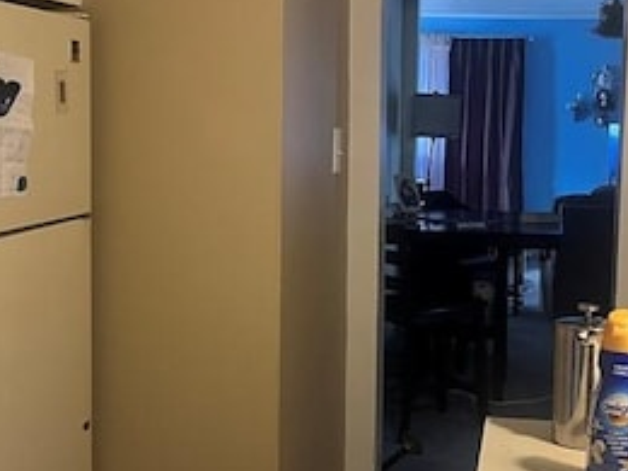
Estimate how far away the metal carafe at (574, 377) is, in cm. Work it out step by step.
Edge pixels: (582, 305), (566, 447)
Actual size: about 22.6 cm
Size in pixels = sqrt((582 - 566)^2 + (447 - 305)^2) = 143 px
Focal length: about 1130 px
Distance from the camera = focal length * actual size / size in pixels = 1130 * 22.6 / 143 = 178.6 cm
